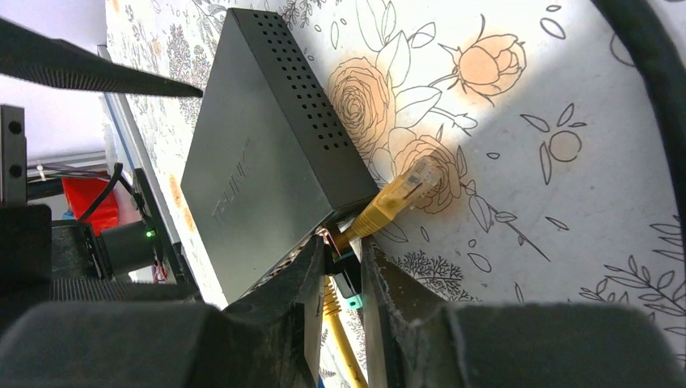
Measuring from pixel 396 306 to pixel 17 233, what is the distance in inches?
7.09

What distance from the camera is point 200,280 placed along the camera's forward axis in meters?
0.384

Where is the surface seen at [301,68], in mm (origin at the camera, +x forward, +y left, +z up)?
(151, 19, 56)

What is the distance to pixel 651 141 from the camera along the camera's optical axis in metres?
0.074

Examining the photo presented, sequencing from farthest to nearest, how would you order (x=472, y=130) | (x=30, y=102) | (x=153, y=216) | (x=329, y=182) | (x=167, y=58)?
(x=30, y=102) > (x=153, y=216) > (x=167, y=58) > (x=329, y=182) > (x=472, y=130)

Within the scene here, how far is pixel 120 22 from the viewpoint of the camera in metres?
0.392

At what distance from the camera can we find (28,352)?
3.1 centimetres

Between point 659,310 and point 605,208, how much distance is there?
0.085ft

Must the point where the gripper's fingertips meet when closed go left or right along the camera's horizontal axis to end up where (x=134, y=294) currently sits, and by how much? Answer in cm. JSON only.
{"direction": "left", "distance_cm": 9.2}

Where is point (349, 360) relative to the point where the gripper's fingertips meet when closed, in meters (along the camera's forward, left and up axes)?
(0.004, -0.002, -0.053)

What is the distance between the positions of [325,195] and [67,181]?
32.81 inches

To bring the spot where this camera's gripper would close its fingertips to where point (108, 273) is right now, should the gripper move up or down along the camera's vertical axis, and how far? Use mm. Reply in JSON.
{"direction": "down", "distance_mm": 73}

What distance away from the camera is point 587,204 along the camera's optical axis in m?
0.086

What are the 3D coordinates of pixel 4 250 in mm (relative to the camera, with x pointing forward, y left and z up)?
(152, 150, -23)

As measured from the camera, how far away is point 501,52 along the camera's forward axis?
0.093 meters

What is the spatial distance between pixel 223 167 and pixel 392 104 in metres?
0.108

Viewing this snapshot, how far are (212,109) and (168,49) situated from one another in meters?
0.152

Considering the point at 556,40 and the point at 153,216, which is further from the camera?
the point at 153,216

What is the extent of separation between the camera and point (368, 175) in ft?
0.462

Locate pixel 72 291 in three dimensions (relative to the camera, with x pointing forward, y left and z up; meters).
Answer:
(0.154, 0.122, -0.042)

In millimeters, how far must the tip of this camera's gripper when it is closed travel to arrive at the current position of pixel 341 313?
53

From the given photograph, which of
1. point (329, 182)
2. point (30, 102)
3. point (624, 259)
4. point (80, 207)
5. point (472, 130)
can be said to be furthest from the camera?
point (80, 207)

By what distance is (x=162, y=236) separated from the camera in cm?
44.5

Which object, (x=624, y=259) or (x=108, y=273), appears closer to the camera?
(x=624, y=259)

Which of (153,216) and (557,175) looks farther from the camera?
(153,216)

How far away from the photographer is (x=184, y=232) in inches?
15.08

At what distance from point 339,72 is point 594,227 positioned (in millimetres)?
104
